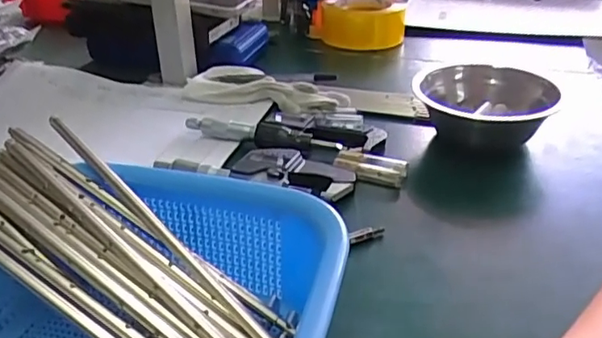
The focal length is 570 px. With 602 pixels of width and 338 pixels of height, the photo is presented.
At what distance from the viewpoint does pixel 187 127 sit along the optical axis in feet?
1.713

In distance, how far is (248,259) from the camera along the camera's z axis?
33.6cm

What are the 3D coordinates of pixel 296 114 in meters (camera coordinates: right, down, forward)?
(-0.004, -0.052, 0.539)

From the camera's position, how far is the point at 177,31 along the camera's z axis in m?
0.576

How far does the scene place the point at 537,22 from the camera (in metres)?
0.929

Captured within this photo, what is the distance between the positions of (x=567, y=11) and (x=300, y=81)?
570 millimetres

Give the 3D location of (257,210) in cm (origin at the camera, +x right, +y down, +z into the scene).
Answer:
(-2.4, 2.3, 31.9)

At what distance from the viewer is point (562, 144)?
0.514m

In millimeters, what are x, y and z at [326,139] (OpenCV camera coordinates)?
(22, -25, 498)

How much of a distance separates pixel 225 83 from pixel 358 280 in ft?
0.998

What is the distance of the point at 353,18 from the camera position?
0.714m

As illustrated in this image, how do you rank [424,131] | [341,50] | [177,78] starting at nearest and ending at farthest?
[424,131]
[177,78]
[341,50]

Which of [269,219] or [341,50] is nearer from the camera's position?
[269,219]

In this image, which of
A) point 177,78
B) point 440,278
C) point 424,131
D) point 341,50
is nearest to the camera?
point 440,278

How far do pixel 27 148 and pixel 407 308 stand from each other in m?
0.244

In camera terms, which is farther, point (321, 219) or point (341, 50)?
point (341, 50)

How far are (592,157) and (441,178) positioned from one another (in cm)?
12.7

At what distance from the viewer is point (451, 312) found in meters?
0.335

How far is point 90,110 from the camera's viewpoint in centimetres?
58.7

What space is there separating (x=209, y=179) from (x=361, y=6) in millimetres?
457

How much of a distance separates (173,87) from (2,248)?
34.1 centimetres

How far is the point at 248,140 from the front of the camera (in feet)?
1.665
